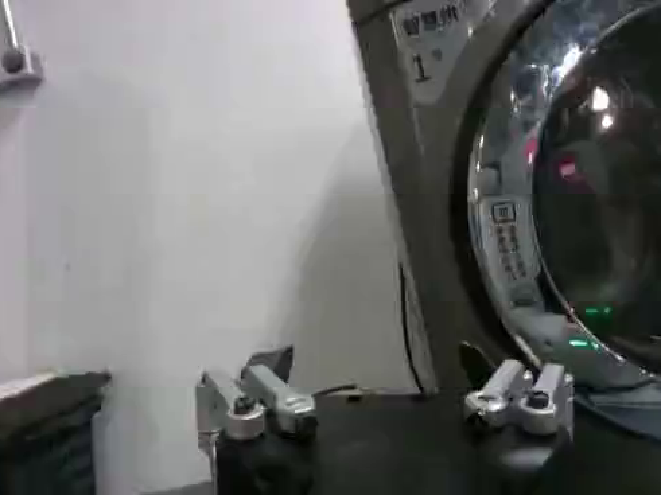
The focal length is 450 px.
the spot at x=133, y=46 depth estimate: 1.24 meters
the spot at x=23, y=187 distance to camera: 1.29 meters
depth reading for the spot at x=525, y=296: 0.45 meters
